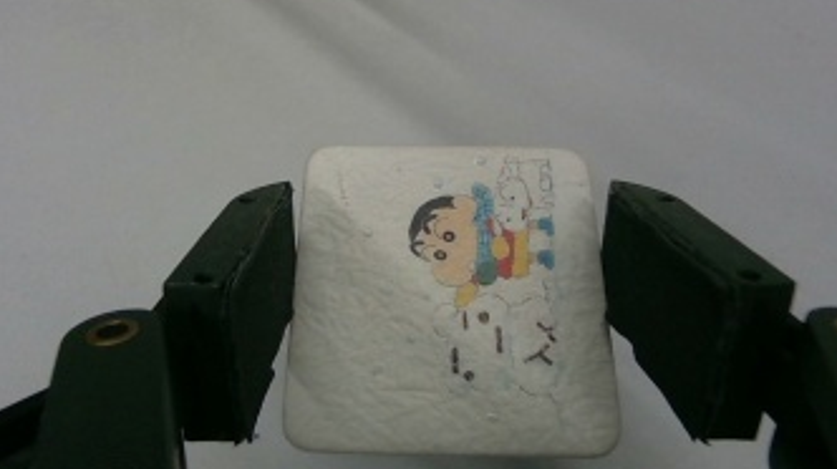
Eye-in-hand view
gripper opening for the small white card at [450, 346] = 0.05 m
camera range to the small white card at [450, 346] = 0.08 m
